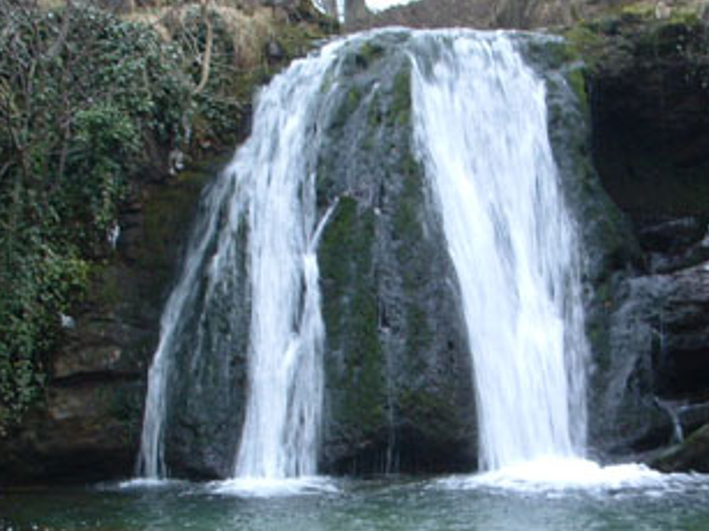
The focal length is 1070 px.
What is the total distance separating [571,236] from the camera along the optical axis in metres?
13.5

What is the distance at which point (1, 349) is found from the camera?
1224 cm

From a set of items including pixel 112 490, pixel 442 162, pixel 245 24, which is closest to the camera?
pixel 112 490

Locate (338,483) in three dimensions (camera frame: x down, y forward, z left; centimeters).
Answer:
(229, 1110, 17)

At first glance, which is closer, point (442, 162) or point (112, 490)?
point (112, 490)

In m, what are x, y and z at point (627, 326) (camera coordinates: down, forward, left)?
(0.74, 12.88, -3.33)

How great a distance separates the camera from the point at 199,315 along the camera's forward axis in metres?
13.2

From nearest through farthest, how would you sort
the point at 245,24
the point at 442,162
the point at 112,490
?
the point at 112,490 < the point at 442,162 < the point at 245,24

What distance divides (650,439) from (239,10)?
9154mm

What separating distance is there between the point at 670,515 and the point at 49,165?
28.8ft

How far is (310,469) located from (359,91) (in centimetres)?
528

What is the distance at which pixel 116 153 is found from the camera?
13.9 meters

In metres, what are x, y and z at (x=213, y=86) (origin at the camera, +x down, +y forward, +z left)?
(-2.50, 15.42, 1.97)

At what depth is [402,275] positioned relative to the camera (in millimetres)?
12652

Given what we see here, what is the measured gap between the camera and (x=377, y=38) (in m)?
15.5

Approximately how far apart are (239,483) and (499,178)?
524cm

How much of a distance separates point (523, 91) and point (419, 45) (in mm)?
1601

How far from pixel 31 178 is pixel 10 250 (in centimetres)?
99

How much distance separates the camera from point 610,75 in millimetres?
14925

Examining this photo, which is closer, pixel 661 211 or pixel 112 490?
pixel 112 490

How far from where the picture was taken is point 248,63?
15.9 metres

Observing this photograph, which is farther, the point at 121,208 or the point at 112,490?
the point at 121,208

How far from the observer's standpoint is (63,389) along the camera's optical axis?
12613mm
